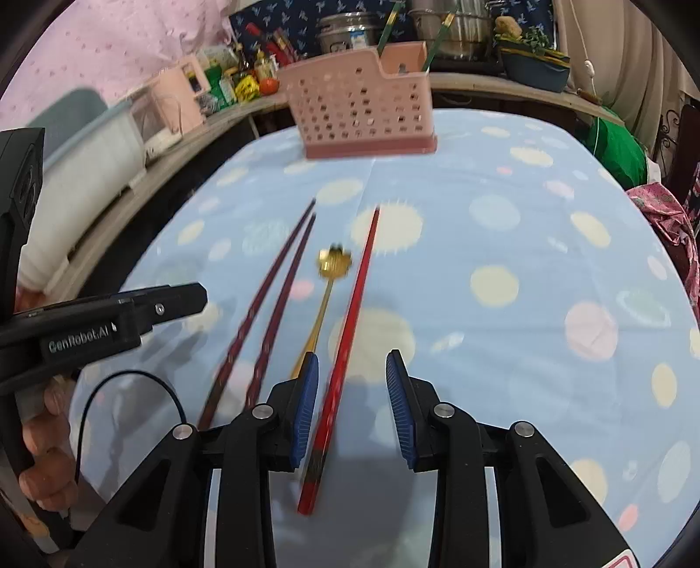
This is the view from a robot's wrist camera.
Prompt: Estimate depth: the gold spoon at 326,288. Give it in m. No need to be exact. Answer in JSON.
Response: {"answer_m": 0.20}

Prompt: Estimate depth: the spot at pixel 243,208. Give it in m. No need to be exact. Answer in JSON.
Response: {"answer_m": 0.31}

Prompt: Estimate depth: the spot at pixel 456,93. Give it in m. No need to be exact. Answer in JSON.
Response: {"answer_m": 0.54}

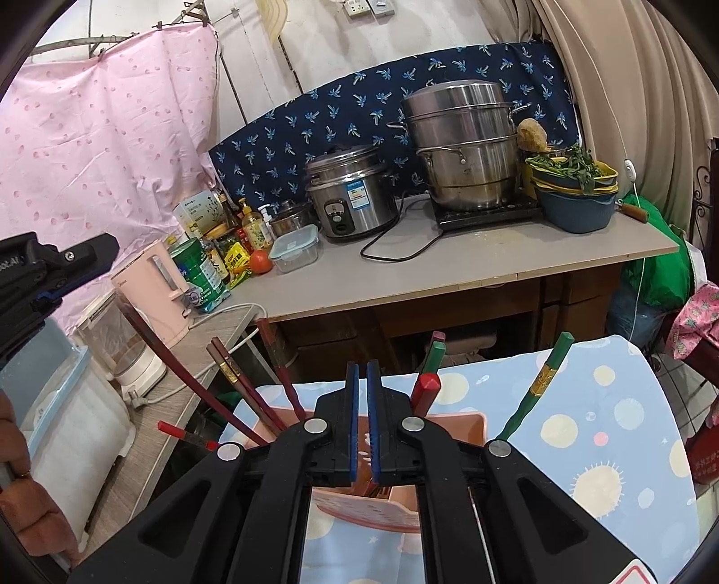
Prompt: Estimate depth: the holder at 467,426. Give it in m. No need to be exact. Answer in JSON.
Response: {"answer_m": 0.17}

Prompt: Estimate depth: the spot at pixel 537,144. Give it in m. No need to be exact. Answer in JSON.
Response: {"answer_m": 0.56}

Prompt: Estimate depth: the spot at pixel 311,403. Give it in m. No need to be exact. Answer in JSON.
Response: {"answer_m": 0.41}

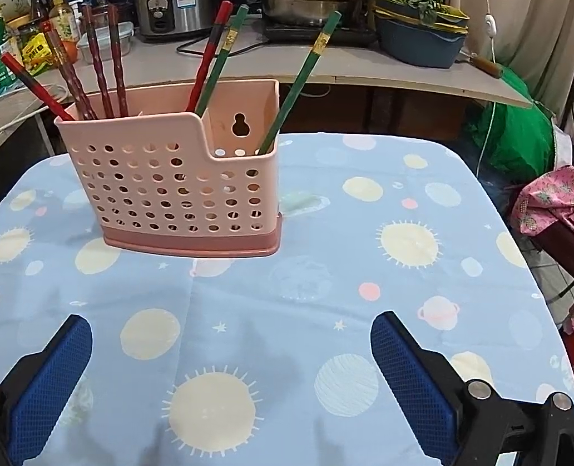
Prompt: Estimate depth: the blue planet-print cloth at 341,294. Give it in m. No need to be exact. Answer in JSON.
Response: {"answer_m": 0.29}

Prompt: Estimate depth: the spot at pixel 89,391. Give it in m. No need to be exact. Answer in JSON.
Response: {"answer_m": 0.22}

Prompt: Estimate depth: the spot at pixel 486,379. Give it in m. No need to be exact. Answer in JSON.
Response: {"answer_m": 0.23}

